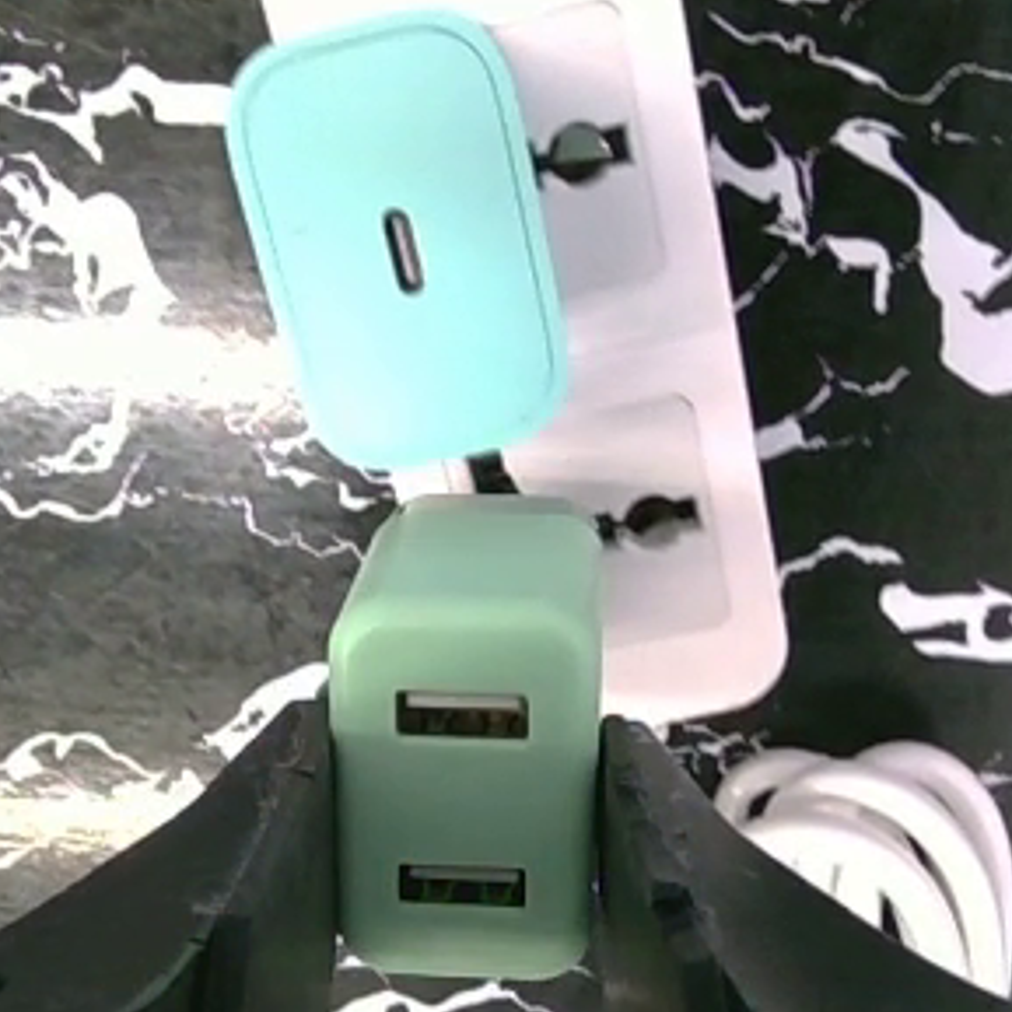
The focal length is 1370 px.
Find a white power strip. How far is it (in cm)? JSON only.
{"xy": [667, 152], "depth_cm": 16.8}
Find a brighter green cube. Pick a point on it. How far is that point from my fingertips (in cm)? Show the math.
Where the fingertips would meet: pixel (471, 761), depth ≈ 14.9 cm
Brighter green cube: pixel (467, 765), depth ≈ 13.0 cm
Ahead = object depth - fingertip depth = 13.0 - 14.9 = -1.9 cm
Right of the fingertips ≈ 0.0 cm
Down from the fingertips ≈ -0.2 cm
Straight-line distance = √(ahead² + right² + down²) = √((-1.9)² + 0.0² + (-0.2)²) = 1.9 cm
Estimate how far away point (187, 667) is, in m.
0.228
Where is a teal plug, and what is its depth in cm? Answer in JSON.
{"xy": [397, 222], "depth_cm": 13.1}
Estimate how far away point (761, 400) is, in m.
0.212
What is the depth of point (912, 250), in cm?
20.3
